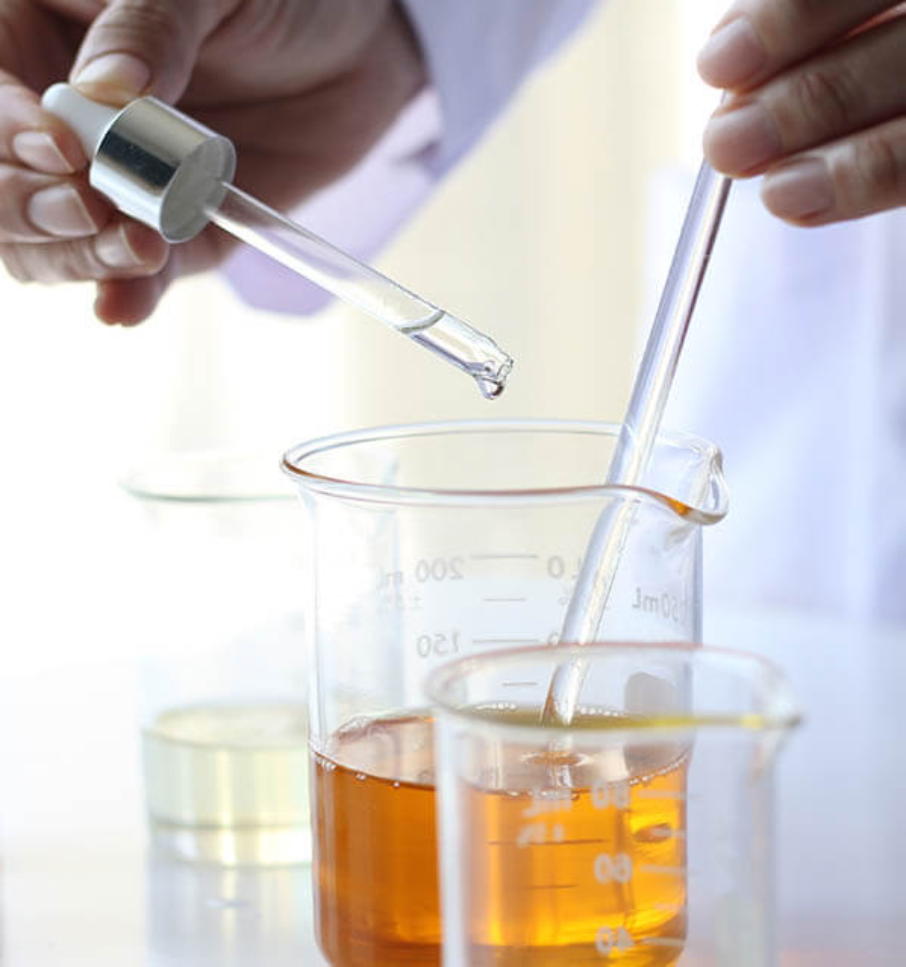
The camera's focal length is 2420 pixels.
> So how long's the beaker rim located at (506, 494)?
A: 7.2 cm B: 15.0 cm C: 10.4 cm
A
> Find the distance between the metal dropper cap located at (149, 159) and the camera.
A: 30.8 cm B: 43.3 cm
B
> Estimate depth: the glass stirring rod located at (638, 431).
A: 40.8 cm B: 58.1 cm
A
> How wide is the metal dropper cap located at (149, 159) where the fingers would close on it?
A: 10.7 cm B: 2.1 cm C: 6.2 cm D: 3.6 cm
B
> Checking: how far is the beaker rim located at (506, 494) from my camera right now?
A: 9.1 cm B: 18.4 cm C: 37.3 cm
C
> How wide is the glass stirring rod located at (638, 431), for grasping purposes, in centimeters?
0.6 cm
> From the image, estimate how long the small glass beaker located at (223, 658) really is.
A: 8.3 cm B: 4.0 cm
A
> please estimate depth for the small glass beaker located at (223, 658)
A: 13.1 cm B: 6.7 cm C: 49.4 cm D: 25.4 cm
C
